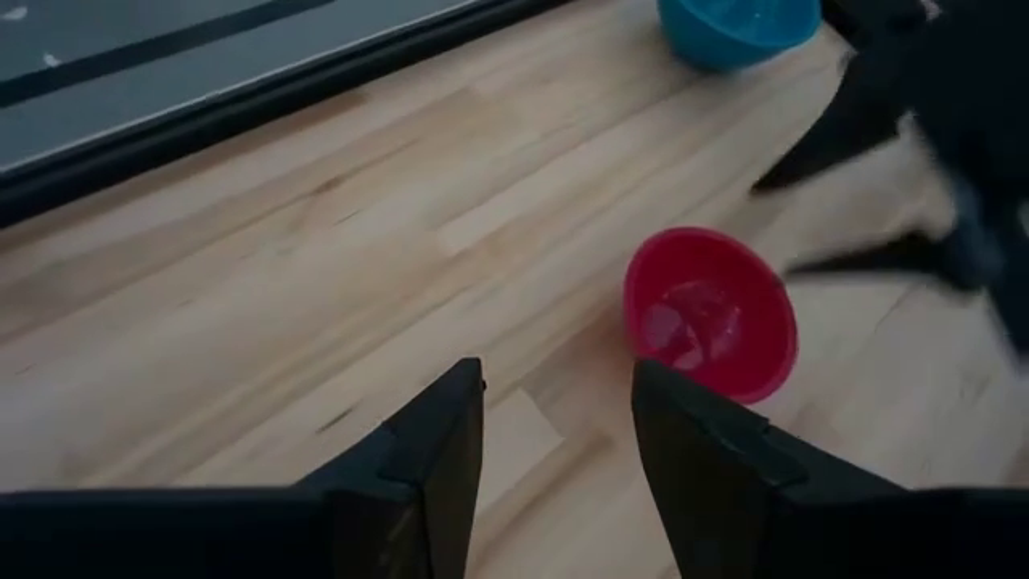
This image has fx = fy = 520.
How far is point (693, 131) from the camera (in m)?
0.465
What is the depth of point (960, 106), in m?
0.173
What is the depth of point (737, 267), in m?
0.355
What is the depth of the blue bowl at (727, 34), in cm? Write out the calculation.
Actual span ≈ 12.2 cm
Edges: (666, 36), (811, 36)
Span in the image = 811 − 666 = 145 px
Depth = focal length × actual span ÷ span in the image = 520 × 12.2 ÷ 145 = 43.8 cm
